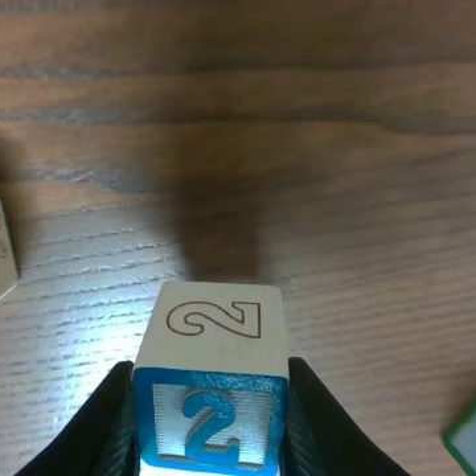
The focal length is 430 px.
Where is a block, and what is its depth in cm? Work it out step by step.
Location: (210, 374)
Edges: (134, 378), (287, 378)
Span in pixels = 287 - 134 = 153 px
True span: about 2.9 cm
Distance = focal length * true span / span in pixels = 430 * 2.9 / 153 = 8.2 cm
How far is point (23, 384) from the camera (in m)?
0.145
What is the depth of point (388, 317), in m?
0.141
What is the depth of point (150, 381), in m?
0.081
